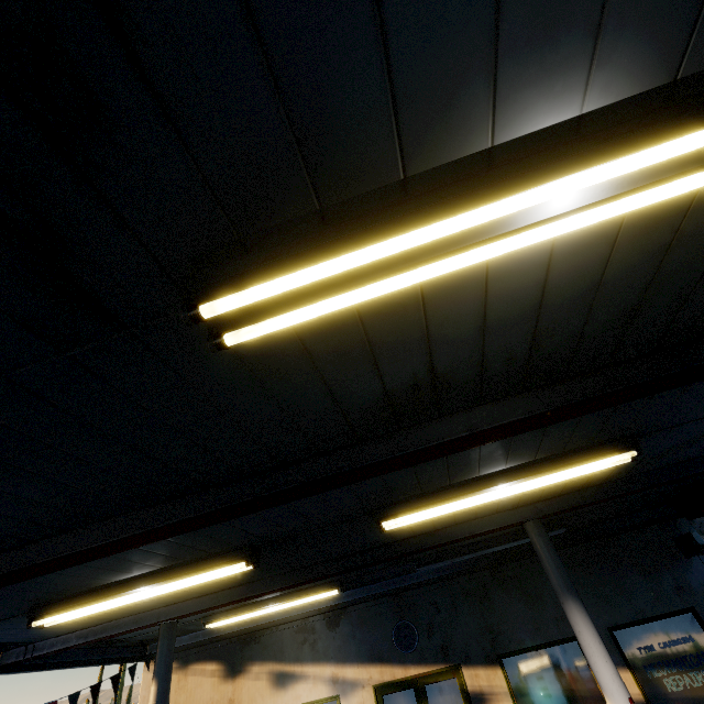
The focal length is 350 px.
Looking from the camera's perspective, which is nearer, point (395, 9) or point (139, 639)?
point (395, 9)

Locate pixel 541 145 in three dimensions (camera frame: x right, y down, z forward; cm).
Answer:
(71, -77, 131)

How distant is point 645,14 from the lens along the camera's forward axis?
1071 millimetres

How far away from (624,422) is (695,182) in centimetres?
309

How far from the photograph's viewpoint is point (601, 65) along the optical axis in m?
1.15

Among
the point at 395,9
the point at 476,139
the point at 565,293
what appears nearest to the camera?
the point at 395,9

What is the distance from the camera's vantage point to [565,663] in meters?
7.08

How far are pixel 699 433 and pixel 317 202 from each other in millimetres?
5687

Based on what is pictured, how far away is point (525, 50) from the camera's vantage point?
1.08 metres

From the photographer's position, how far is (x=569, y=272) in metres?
1.84

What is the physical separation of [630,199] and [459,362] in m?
1.18

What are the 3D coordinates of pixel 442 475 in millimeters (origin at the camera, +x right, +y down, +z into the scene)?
(973, 1327, 3775)

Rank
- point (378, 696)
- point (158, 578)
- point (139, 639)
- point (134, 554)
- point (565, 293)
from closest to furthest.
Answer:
point (565, 293) → point (134, 554) → point (158, 578) → point (378, 696) → point (139, 639)

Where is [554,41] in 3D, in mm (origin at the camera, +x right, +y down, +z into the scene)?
(621, -951, 1077)

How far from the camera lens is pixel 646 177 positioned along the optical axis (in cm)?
136

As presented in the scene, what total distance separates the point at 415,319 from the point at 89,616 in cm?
715

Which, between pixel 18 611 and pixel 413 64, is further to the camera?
pixel 18 611

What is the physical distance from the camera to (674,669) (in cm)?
667

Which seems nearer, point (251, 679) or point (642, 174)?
point (642, 174)

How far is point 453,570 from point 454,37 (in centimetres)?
968

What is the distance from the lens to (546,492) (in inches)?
202

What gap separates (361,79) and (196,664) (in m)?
12.0

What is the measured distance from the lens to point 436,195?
1.30 m
